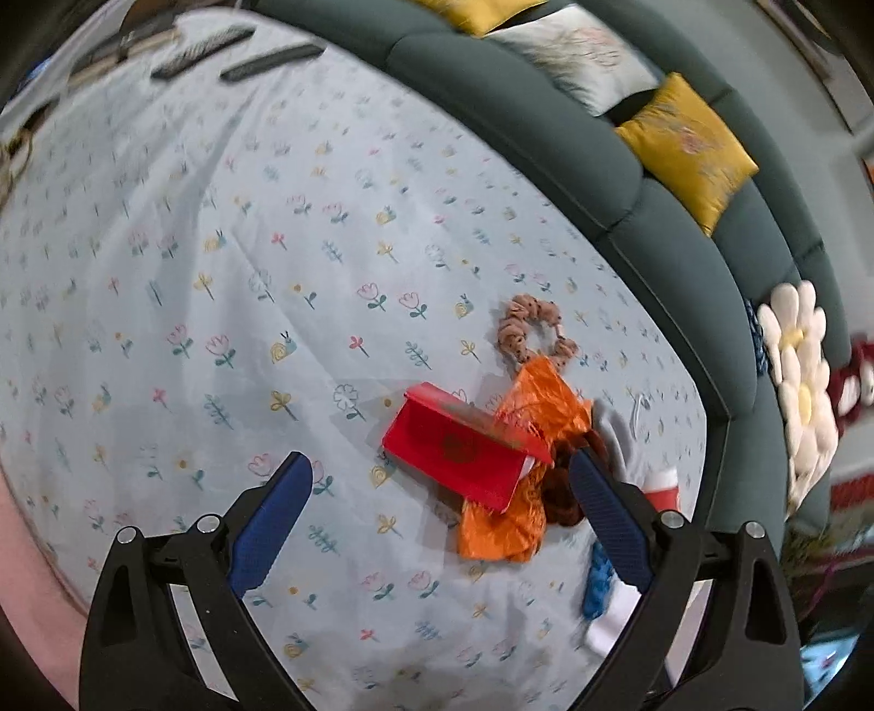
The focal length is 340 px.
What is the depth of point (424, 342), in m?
0.238
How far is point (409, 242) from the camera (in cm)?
25.9
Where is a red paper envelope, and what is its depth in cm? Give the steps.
Pixel: (478, 455)
Edges: (396, 415), (521, 476)
Span in the image = sqrt((521 - 396)^2 + (476 - 415)^2) = 139 px
True span: about 9.0 cm
Depth = focal length * true span / span in the image = 340 * 9.0 / 139 = 22.0 cm
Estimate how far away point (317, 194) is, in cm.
23.9
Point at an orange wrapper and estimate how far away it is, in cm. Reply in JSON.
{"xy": [541, 401], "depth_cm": 24.1}
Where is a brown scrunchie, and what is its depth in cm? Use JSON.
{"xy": [523, 309], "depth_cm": 26.5}
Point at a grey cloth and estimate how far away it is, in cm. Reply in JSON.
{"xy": [608, 423], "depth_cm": 26.5}
